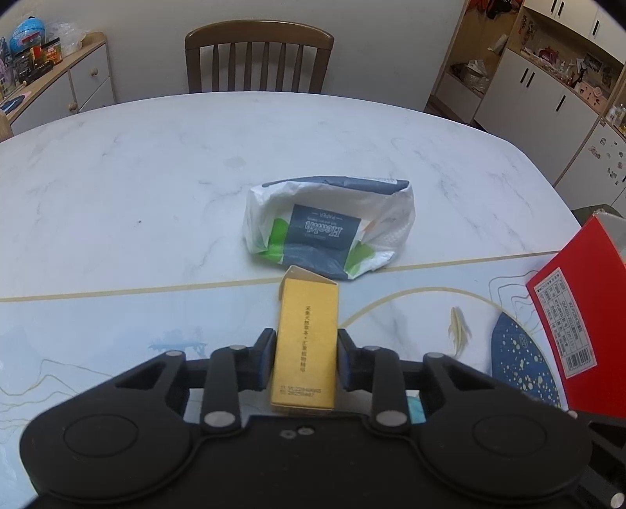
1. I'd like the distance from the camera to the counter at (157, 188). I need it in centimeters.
23 centimeters
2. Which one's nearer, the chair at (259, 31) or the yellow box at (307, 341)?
The yellow box
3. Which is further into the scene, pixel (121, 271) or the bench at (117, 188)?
The bench at (117, 188)
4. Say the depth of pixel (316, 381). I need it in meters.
0.13 meters
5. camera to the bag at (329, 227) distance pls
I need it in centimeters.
18 centimeters
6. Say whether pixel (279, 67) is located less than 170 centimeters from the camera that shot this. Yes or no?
Yes
